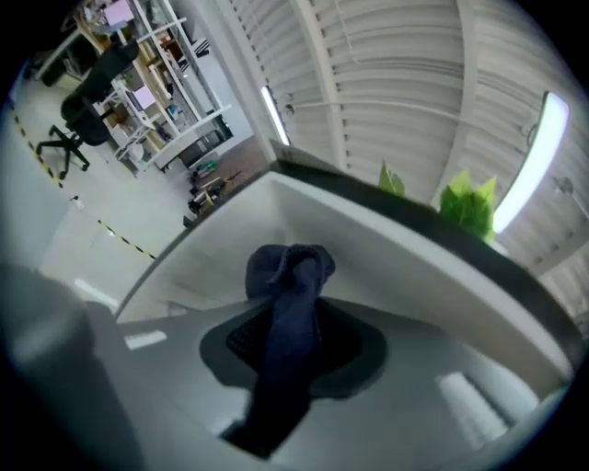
1. Is it the surface at (329, 113) or the surface at (378, 129) that's closer to the camera?
the surface at (378, 129)
2. the depth at the surface at (231, 261)?
6.2 inches
3. How far does the surface at (249, 302) lie from the point of view of this shot?
3.6 inches
4. depth from camera for the surface at (306, 340)
3.2 inches
5. Say the depth of the surface at (240, 264).
6.6 inches
6. distance from camera to the surface at (342, 118)?
61.5 inches
7. Using depth, how far is the surface at (329, 113) from the surface at (306, 340)?
87.4 inches
